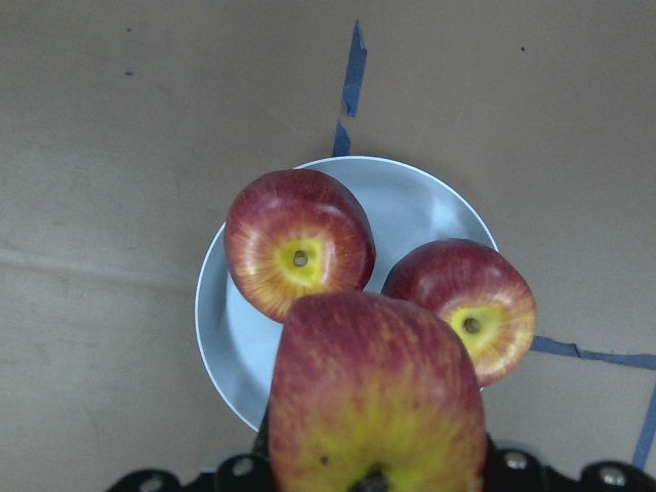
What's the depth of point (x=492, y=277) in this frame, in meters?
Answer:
It's roughly 0.23 meters from the lens.
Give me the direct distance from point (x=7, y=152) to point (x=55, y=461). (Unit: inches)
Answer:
roughly 8 inches
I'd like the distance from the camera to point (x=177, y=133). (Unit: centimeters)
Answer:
Its depth is about 28 centimeters.
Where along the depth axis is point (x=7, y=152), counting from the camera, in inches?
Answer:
11 inches from the camera.
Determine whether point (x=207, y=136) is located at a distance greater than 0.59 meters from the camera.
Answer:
no
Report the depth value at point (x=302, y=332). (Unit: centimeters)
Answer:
That's 13 centimeters.
